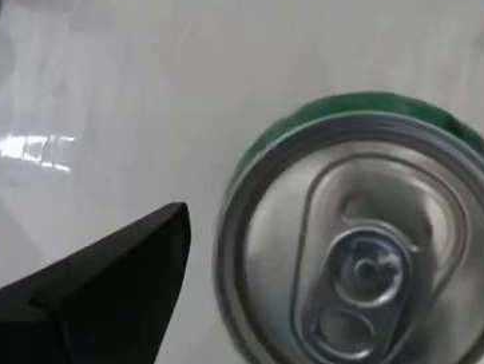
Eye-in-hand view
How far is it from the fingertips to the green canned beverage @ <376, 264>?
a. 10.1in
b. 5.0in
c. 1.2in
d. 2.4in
c.
